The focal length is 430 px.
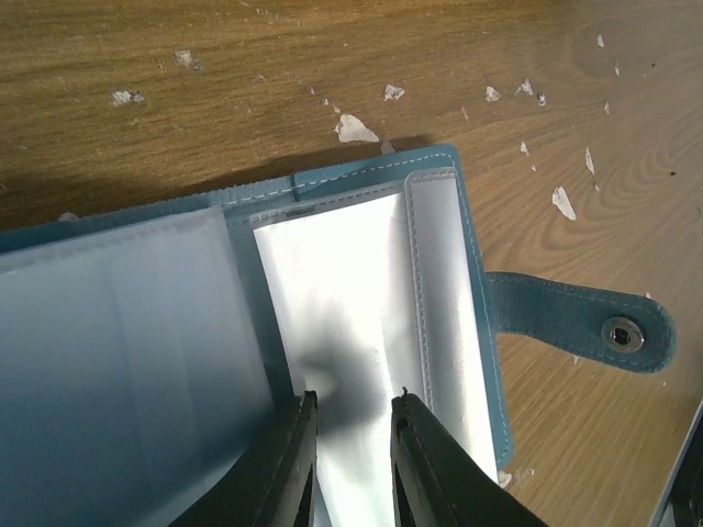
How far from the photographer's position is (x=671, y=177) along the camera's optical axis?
27.9 centimetres

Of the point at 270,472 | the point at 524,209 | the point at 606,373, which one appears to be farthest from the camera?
the point at 606,373

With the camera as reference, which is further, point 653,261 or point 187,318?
point 653,261

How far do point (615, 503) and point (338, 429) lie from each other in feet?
0.661

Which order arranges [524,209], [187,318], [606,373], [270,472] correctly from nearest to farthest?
[270,472] < [187,318] < [524,209] < [606,373]

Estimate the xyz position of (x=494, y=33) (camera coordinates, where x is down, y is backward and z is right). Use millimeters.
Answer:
(-82, -150, 51)

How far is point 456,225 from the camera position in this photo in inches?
4.17

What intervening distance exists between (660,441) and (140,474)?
0.307m

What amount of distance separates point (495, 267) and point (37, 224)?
0.130 metres

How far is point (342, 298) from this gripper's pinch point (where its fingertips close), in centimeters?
2.8

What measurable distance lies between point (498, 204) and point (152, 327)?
0.389 feet

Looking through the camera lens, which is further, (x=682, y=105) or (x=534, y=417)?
(x=682, y=105)

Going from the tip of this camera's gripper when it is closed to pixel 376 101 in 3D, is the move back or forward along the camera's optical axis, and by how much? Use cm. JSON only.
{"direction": "forward", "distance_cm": 1.9}

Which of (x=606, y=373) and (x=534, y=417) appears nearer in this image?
(x=534, y=417)

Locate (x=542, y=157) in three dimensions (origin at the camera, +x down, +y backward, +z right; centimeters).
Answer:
(-4.4, -17.1, 7.6)

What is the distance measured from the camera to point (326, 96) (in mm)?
104

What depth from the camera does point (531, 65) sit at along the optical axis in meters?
0.165

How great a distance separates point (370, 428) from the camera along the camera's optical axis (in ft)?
0.348

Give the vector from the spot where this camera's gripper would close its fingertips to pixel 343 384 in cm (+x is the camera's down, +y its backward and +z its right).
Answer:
(-0.6, -0.8, -0.2)

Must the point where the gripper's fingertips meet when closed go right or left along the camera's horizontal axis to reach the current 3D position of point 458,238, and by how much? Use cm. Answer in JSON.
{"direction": "right", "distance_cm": 2.6}

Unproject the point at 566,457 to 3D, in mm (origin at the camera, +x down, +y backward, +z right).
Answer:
(82, -185, 94)

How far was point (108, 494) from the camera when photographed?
0.247ft

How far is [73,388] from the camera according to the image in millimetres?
72

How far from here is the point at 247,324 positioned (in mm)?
92

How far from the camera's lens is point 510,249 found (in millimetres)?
156

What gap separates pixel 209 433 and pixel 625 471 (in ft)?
0.786
